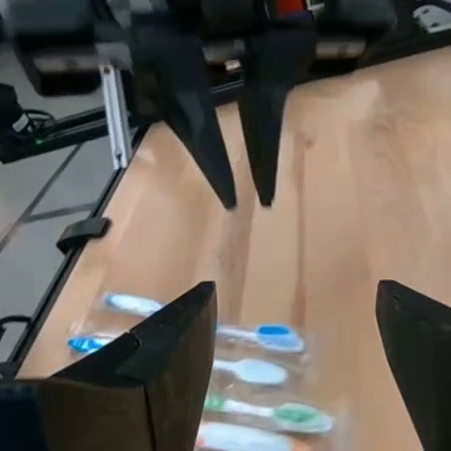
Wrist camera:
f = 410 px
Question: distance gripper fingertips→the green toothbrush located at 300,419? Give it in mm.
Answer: 145 mm.

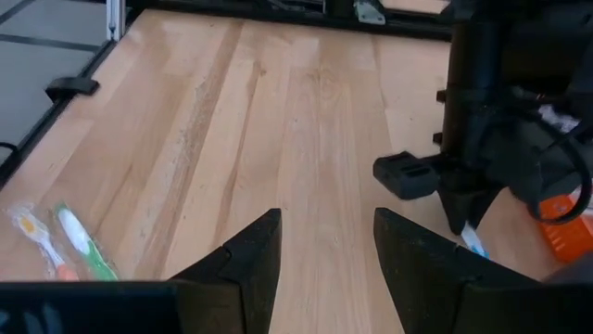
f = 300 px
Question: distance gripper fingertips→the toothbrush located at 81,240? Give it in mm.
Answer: 274 mm.

